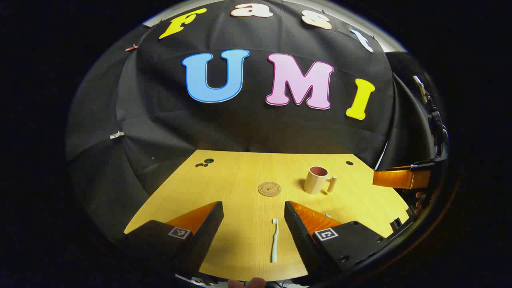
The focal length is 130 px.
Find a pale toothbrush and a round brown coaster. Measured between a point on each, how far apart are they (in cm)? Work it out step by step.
Pale toothbrush: at (275, 241), depth ≈ 24.5 cm
Round brown coaster: at (269, 189), depth ≈ 46.7 cm
Difference in the image plane ≈ 9.8 cm
Depth difference = 46.7 - 24.5 = 22.2 cm
Total distance = √(difference in the image plane² + depth difference²) = √(9.8² + 22.2²) = 24.3 cm
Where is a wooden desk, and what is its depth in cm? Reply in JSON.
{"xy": [240, 180], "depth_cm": 51.5}
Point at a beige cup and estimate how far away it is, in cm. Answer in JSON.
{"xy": [317, 180], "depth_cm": 40.5}
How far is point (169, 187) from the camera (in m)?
0.404
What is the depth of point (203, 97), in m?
0.557
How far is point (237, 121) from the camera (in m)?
0.653
